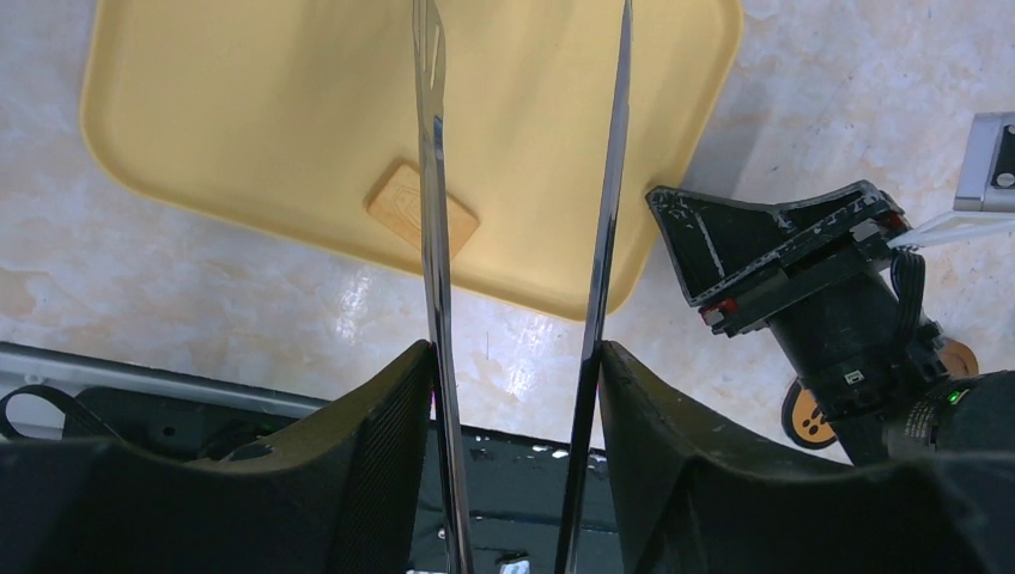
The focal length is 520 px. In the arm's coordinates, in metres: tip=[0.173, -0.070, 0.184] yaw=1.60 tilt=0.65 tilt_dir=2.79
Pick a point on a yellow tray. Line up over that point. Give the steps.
Yellow tray: pixel (248, 98)
Spot straight below the gripper: (439, 244)
Error right in the picture ~ -0.094 m
Error up in the picture ~ 0.081 m
Picture right, in the arm's axes = (cos(yaw), sin(yaw)) = (cos(1.60), sin(1.60)) = (-0.029, 1.000)
Picture up, in the arm's axes = (-sin(yaw), cos(yaw)) = (-1.000, -0.029)
Move = error right * picture right + error up * picture up = -0.094 * (-0.029, 1.000) + 0.081 * (-1.000, -0.029) = (-0.078, -0.096) m
Target = tip + move = (0.173, -0.070) + (-0.078, -0.096) = (0.095, -0.166) m
Length of the move = sqrt((-0.078)**2 + (-0.096)**2) = 0.124 m
Lined up before moving (within 0.02 m)? 0.124 >= 0.02, so no
